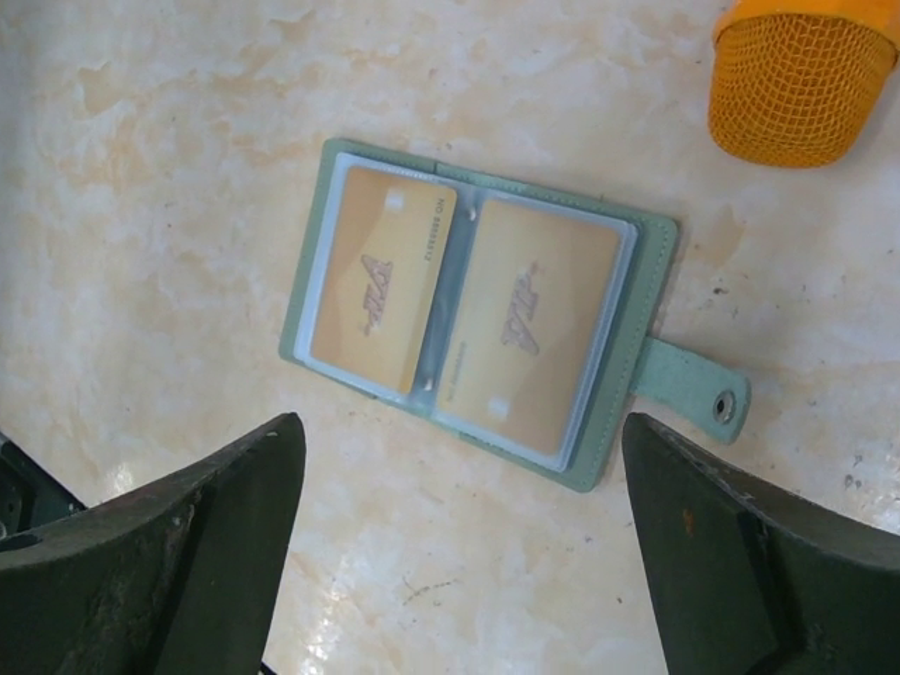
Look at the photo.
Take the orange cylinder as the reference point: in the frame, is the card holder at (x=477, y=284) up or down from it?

down

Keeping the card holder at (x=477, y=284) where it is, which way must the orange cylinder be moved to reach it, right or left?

left

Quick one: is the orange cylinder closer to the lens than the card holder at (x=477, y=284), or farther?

closer

